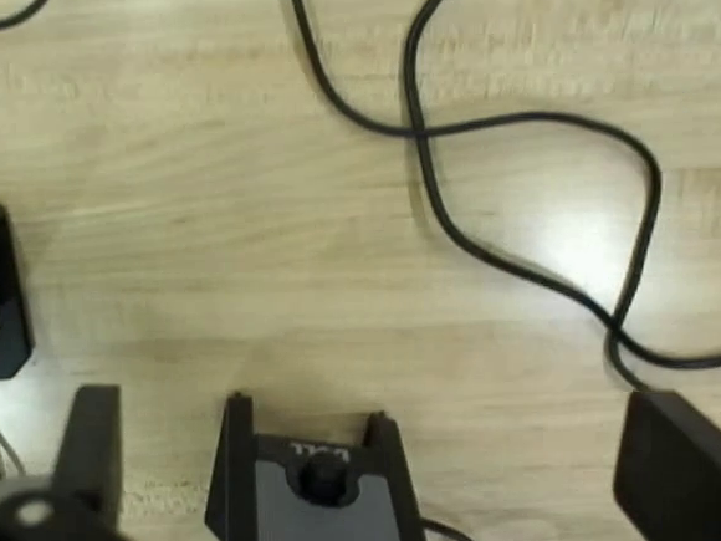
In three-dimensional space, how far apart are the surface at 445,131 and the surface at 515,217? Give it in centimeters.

About 4.3 centimeters.

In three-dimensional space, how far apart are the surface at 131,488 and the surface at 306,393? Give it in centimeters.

About 8.3 centimeters.

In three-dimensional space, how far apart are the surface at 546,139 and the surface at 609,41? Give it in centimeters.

About 3.6 centimeters.

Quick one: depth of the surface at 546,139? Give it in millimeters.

About 329 millimeters.

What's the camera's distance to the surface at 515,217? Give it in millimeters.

About 337 millimeters.

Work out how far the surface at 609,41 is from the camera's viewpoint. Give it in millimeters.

About 320 millimeters.

